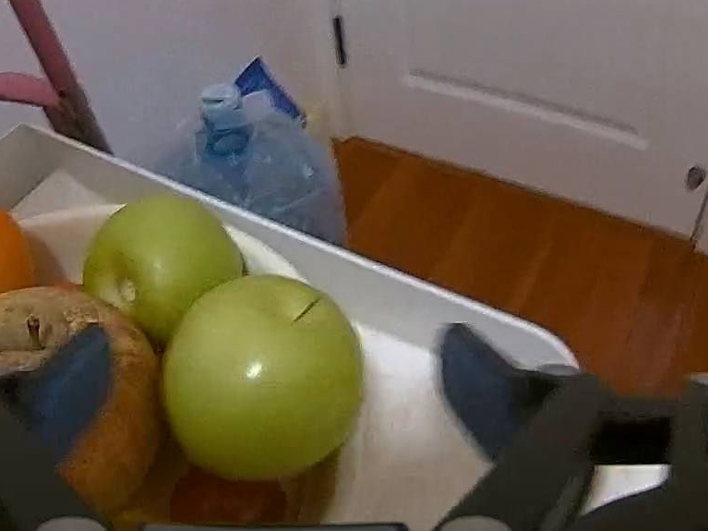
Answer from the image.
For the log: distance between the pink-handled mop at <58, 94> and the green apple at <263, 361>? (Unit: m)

0.383

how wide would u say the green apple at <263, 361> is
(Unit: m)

0.052

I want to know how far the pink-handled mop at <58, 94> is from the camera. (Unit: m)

0.498

